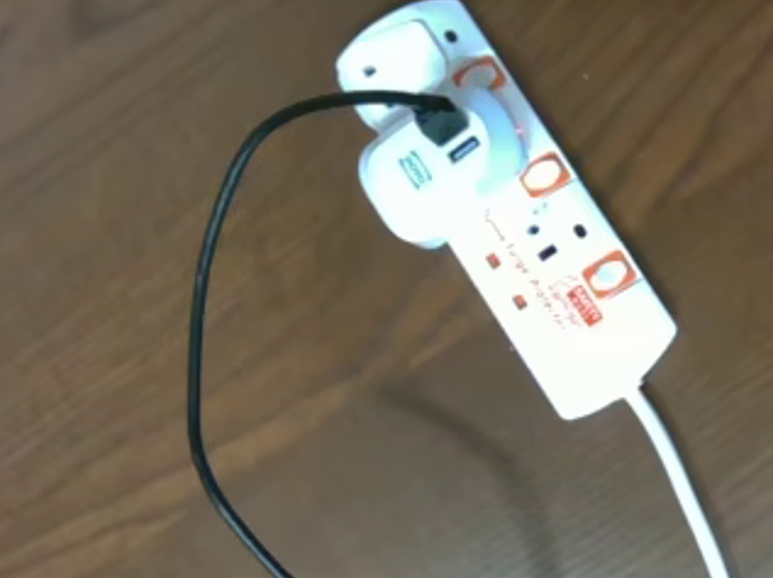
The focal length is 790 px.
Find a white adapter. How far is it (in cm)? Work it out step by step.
Pixel: (471, 186)
Endpoints: (369, 30), (616, 401)
Span in pixels = √((616 − 369)² + (401 − 30)²) = 446 px
Physical span ≈ 20.4 cm
Distance from the camera = focal length × physical span / span in pixels = 790 × 20.4 / 446 = 36.1 cm
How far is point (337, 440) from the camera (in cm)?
40.5
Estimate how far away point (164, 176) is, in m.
0.42
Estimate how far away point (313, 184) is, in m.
0.40
